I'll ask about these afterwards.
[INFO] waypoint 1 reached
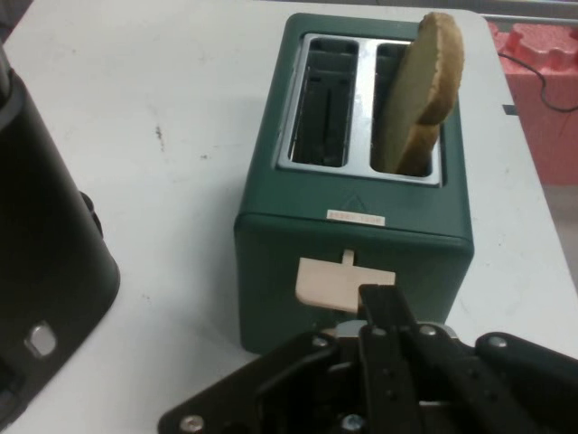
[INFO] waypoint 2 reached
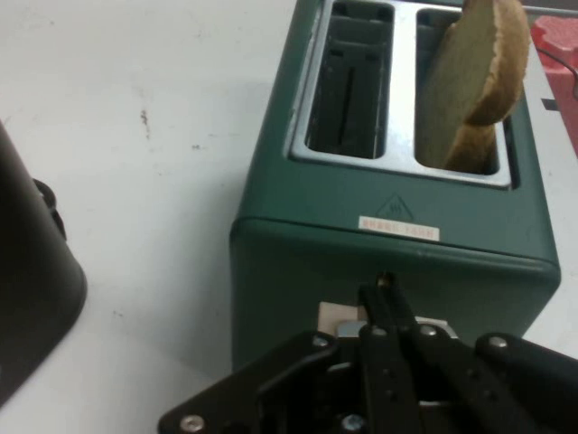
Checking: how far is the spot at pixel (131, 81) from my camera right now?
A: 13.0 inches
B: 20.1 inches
B
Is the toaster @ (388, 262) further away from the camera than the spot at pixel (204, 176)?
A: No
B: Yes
A
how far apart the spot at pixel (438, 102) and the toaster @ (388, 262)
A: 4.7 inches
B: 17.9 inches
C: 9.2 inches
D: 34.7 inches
A
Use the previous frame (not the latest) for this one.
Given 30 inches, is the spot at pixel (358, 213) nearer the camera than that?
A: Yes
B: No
A
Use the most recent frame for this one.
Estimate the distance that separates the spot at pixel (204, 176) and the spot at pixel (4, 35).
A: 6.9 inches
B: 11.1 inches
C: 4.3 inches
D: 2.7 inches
B
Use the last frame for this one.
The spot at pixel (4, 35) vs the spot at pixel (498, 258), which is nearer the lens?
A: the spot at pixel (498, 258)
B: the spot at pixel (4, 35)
A
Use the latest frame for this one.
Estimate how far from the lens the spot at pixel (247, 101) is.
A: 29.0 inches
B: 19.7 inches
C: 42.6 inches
B
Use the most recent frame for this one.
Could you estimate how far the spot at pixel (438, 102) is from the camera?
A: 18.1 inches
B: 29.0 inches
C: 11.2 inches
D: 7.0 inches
C
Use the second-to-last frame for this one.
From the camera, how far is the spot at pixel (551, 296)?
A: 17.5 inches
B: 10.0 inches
A
